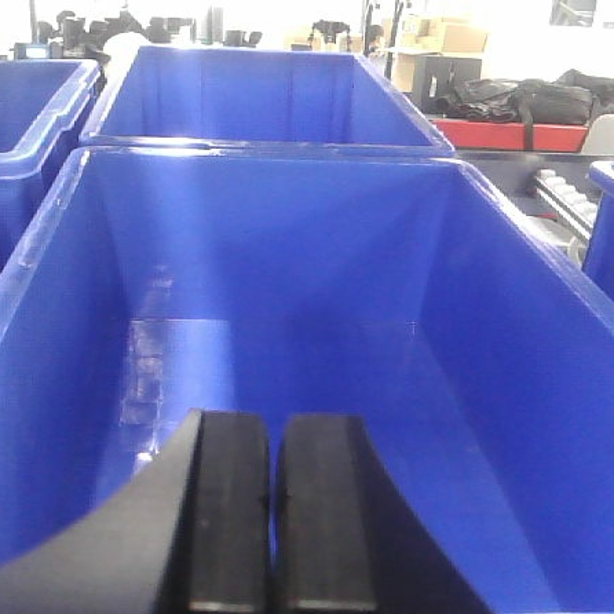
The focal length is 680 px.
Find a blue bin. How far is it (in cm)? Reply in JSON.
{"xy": [179, 97], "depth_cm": 100.8}
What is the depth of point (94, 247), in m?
0.563
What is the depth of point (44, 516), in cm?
39.8
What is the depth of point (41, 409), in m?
0.399
